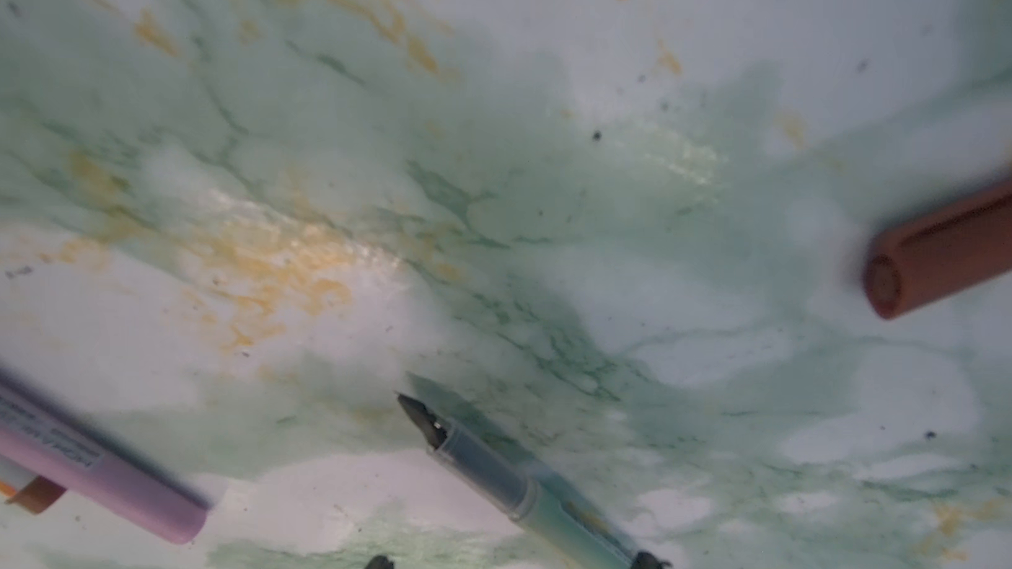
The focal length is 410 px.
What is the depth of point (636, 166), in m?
0.073
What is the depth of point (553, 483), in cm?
11.5
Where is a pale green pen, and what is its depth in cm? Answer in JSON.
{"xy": [544, 514], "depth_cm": 10.9}
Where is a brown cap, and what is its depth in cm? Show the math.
Position in the image: (953, 248)
Endpoints: (958, 201), (990, 277)
Size in the image = sqrt((990 - 958)^2 + (277 - 201)^2) = 82 px
Actual size: about 1.4 cm
Depth = focal length * actual size / size in the image = 410 * 1.4 / 82 = 7.0 cm
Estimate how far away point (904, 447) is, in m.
0.107
